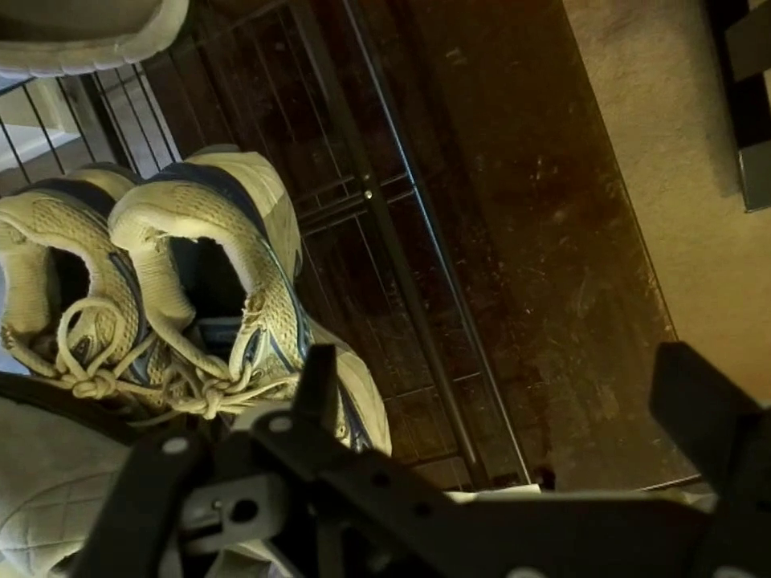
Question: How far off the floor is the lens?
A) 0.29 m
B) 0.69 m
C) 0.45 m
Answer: B

